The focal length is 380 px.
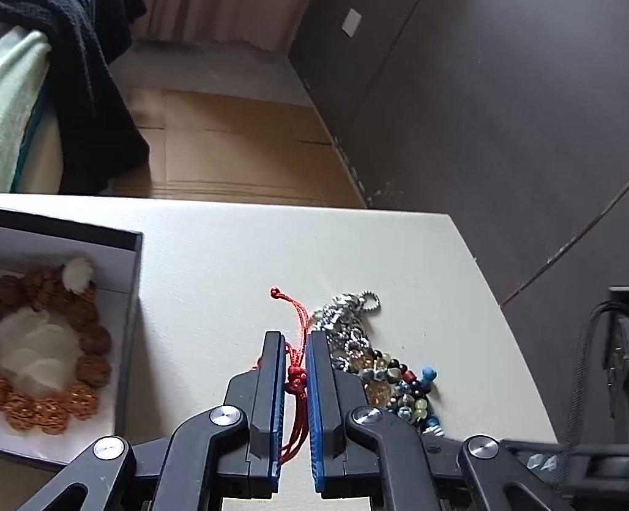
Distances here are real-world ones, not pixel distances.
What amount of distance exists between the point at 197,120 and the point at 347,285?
3.161ft

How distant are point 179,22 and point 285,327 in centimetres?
143.9

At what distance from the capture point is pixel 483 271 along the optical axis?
72.6 centimetres

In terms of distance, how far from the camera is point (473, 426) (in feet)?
0.786

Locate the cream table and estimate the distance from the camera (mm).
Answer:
(215, 260), 246 mm

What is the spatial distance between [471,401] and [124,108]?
77.0 centimetres

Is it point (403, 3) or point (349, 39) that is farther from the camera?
point (349, 39)

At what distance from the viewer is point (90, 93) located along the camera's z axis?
1.712ft

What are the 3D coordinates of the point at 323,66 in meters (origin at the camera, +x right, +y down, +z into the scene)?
(0.043, -0.704, 1.281)

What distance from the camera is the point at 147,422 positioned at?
6.60 inches

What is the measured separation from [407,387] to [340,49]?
1.245 m

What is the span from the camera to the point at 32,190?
41.6 cm

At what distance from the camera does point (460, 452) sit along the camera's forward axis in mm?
70

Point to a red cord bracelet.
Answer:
(296, 379)

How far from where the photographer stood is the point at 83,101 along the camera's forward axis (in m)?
0.517

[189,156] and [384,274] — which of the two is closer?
[384,274]

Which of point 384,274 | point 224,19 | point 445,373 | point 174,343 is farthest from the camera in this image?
point 224,19

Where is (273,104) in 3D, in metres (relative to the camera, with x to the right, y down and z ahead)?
(-0.140, -0.533, 1.254)

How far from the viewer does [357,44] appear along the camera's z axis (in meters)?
1.092
